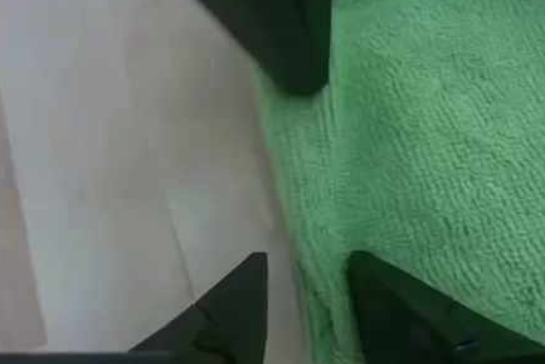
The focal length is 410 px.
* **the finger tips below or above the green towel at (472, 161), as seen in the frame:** Below.
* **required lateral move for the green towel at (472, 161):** Right.
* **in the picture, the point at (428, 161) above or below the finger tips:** Above.
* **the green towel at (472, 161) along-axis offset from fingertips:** 1.2 cm.
